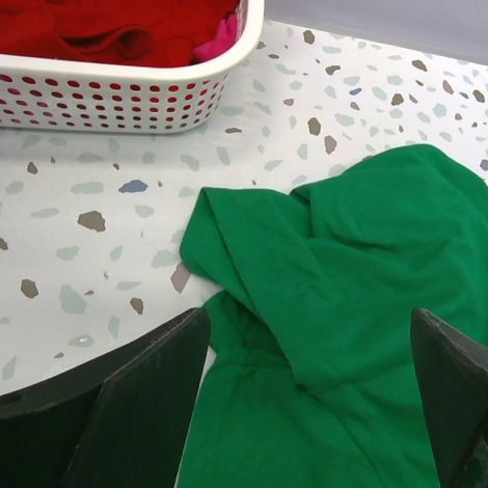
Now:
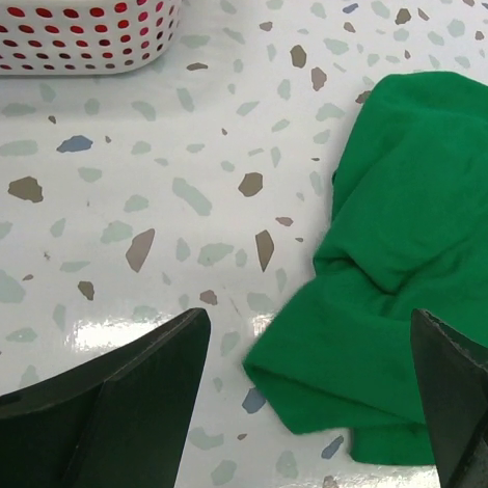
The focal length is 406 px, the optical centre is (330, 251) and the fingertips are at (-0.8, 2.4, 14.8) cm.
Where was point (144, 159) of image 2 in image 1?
[188, 201]
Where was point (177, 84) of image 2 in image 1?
[217, 143]
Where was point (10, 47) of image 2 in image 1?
[99, 110]
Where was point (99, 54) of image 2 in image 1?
[163, 118]
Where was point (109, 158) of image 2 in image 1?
[160, 199]
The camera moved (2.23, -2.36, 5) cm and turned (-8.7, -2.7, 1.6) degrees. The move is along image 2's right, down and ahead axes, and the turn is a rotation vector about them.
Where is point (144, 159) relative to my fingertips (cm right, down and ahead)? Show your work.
Match in image 1: (188, 201)
Lens distortion: small
With the camera's turn undone = (188, 201) rotated by (8.7, 2.7, -1.6) degrees = (203, 142)
Disparity in x = 203 - 144 = 59 px
Pixels from centre = 203 - 330 = -127 px
Depth = (focal length × move right - pixels from centre × move ahead) / disparity = (406 × 2.23 - (-127) × 5) / 59 = (905.38 - (-635)) / 59 = 1540.38 / 59 = 26.1 cm
Right of the camera ≈ -12.1 cm
Down from the camera ≈ -6.0 cm
From the fingertips = (right, down, depth) - fingertips = (-12.1, -6.0, 26.1) - (-0.8, 2.4, 14.8) = (-11.3, -8.4, 11.3) cm
Between the fingers? no
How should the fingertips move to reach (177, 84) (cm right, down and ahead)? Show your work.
Match in image 1: (217, 143)
Lens distortion: small
With the camera's turn undone = (217, 143) rotated by (8.7, 2.7, -1.6) degrees = (228, 79)
Disparity in x = 228 - 177 = 51 px
Pixels from centre = 228 - 330 = -102 px
Depth = (focal length × move right - pixels from centre × move ahead) / disparity = (406 × 2.23 - (-102) × 5) / 51 = (905.38 - (-510)) / 51 = 1415.38 / 51 = 27.8 cm
Right of the camera ≈ -10.6 cm
Down from the camera ≈ -11.6 cm
From the fingertips = (right, down, depth) - fingertips = (-10.6, -11.6, 27.8) - (-0.8, 2.4, 14.8) = (-9.8, -14.0, 13.0) cm
Between the fingers? no
